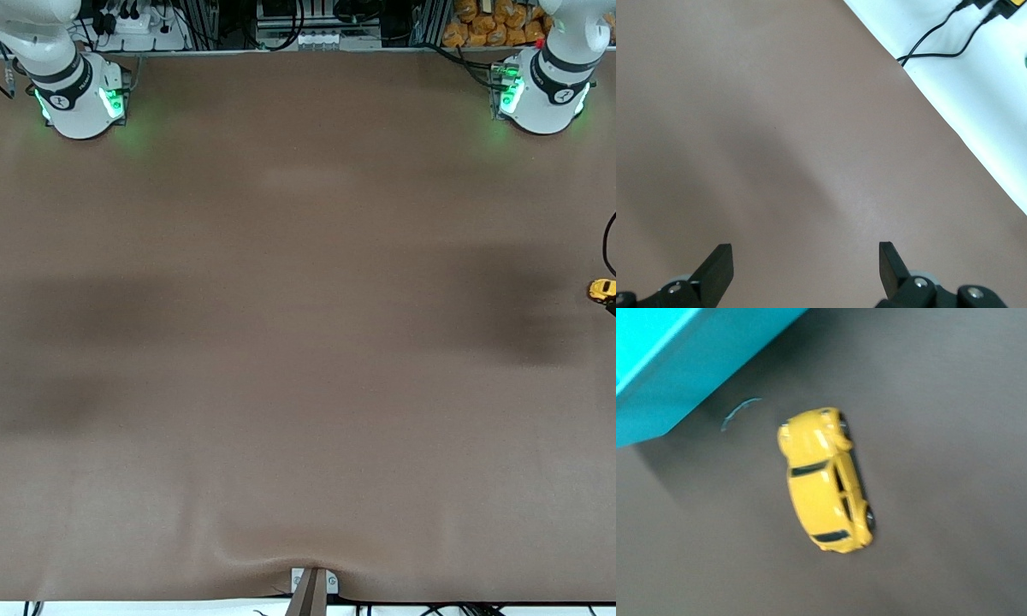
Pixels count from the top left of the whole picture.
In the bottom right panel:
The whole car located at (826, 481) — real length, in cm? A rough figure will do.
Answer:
10 cm.
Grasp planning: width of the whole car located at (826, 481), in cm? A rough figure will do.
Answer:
5 cm.
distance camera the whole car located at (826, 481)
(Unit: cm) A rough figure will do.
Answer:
26 cm.
